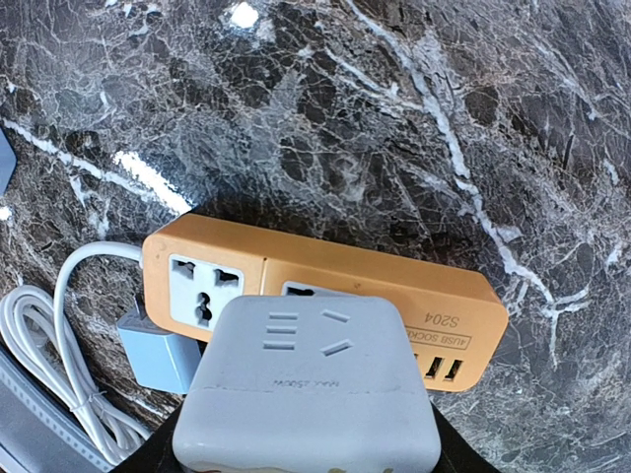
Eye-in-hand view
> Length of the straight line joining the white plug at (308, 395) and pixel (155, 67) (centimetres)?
15.2 cm
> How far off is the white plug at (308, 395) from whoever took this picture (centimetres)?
6.7 cm
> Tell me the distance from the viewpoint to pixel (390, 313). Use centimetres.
9.6 cm
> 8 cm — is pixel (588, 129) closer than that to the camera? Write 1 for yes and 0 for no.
0
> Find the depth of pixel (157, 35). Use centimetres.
13.1 cm
